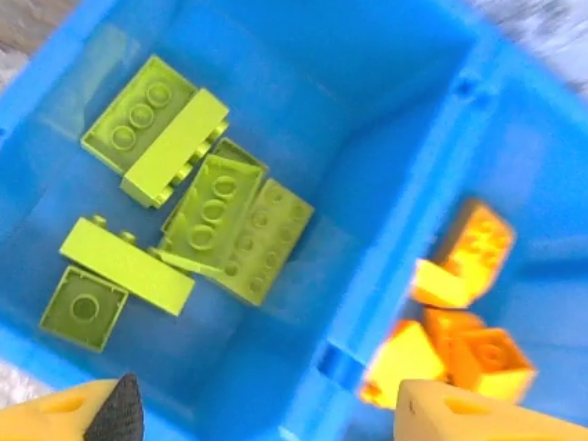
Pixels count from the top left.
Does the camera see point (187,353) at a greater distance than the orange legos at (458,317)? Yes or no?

no

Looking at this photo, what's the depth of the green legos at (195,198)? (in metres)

0.280m

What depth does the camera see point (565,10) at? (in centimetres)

26.9cm

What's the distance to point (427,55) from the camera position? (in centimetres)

27.3cm

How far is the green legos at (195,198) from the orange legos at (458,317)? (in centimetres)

17.5cm

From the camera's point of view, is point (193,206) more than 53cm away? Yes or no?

no

